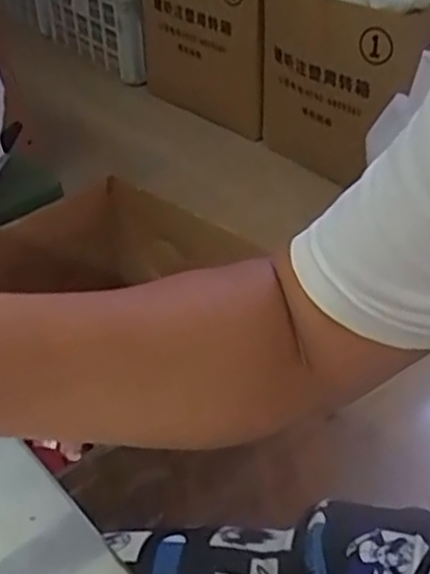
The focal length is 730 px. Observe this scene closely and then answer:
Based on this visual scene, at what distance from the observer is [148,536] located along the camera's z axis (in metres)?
0.59

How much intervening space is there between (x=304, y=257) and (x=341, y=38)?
1639mm

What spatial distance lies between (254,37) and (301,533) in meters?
1.88

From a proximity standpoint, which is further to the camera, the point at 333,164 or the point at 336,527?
the point at 333,164

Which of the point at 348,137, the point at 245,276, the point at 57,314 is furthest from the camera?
the point at 348,137

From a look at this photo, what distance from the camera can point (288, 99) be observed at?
80.43 inches

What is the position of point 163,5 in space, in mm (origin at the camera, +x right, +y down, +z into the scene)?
(-167, -917, 2372)

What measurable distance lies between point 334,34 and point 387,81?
19.6 cm

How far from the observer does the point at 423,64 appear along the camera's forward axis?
1388mm

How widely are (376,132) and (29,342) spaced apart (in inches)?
57.70

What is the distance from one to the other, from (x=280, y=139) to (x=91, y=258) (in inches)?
47.53

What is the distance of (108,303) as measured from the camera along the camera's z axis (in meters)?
0.32

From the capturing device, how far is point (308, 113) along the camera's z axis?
2004 mm

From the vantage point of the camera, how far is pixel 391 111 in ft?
5.08

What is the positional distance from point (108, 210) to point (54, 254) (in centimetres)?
11.5

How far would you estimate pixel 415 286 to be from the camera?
0.32m

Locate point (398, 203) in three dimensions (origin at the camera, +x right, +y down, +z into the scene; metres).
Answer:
(0.078, -0.035, 0.303)

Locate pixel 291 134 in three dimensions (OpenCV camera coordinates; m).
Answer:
(0.227, -0.452, 2.142)

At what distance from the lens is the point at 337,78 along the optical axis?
1.88m

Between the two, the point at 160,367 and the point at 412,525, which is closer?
the point at 160,367

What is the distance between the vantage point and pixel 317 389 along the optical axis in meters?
0.38

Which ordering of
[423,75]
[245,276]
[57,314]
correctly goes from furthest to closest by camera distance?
[423,75] → [245,276] → [57,314]

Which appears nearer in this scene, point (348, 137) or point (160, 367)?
point (160, 367)
